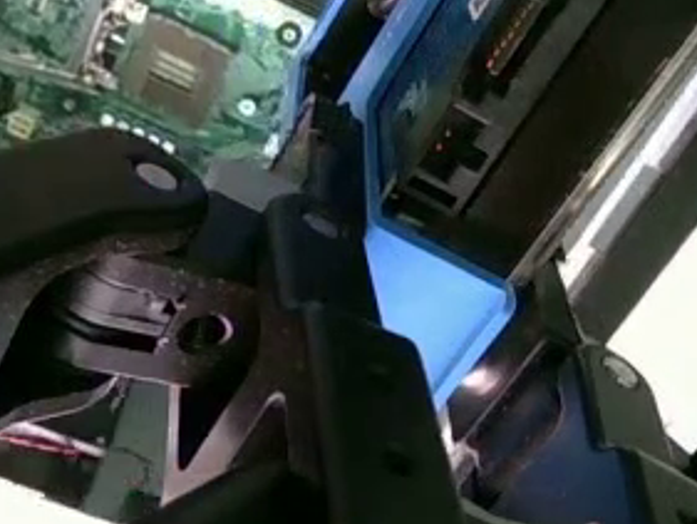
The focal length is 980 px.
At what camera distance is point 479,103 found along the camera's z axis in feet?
0.437

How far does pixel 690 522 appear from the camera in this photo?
9.6 centimetres

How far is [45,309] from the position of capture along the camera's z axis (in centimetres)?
10.2

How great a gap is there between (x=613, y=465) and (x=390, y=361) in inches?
1.14

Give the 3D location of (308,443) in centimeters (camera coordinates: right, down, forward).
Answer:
(-0.3, 1.5, 8.3)

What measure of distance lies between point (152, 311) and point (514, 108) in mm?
57

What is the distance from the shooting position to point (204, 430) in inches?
4.44

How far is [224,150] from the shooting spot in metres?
0.455

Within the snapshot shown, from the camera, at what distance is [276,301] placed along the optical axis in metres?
0.105

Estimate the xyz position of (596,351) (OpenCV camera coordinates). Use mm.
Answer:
(33, 12, 129)

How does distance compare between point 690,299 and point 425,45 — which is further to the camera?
point 690,299

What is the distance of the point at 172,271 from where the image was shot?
0.348 ft

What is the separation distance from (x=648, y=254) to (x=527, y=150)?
0.180 metres

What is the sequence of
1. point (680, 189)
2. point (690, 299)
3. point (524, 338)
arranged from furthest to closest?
point (690, 299)
point (680, 189)
point (524, 338)

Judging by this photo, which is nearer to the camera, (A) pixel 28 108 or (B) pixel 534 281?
(B) pixel 534 281

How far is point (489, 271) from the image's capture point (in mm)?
138

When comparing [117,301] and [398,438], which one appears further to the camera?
[117,301]

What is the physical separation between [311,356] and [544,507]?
0.041 m

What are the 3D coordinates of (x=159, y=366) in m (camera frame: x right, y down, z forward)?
(-0.022, 0.012, 0.114)

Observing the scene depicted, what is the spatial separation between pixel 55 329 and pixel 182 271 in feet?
0.047

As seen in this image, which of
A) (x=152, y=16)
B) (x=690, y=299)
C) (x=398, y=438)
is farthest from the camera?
(x=690, y=299)

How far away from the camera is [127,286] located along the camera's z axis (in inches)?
4.12

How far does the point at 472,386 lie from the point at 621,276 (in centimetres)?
18.2
